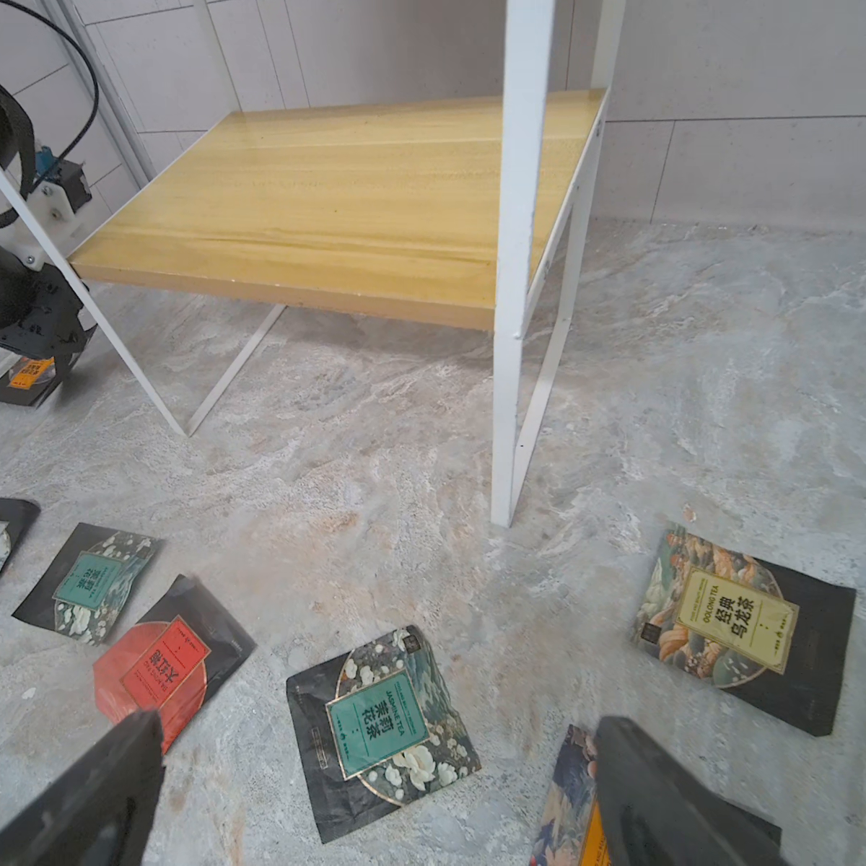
Lining my fingers up with the oolong tea bag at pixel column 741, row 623 takes a sideways move of 19.4 centimetres right.
Measured along the approach axis, the fingertips are short of the oolong tea bag by 13.4 centimetres.
